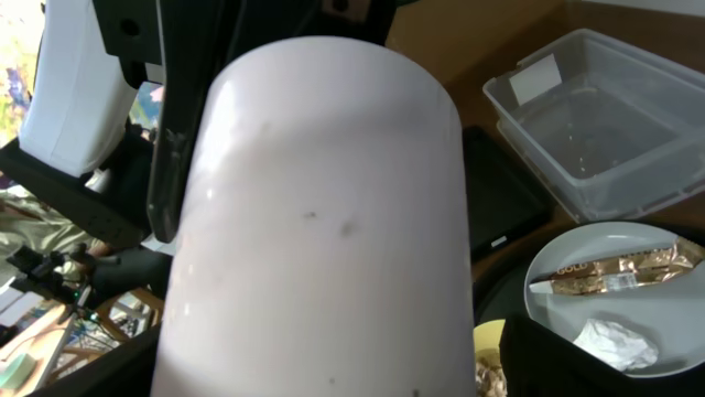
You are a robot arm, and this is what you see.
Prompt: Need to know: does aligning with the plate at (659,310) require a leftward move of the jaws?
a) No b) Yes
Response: a)

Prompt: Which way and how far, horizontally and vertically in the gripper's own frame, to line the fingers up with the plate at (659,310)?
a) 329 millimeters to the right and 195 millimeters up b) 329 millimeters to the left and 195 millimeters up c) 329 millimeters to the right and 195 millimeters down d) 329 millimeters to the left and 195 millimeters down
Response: c)

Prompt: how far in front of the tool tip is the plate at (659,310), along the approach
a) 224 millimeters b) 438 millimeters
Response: a)

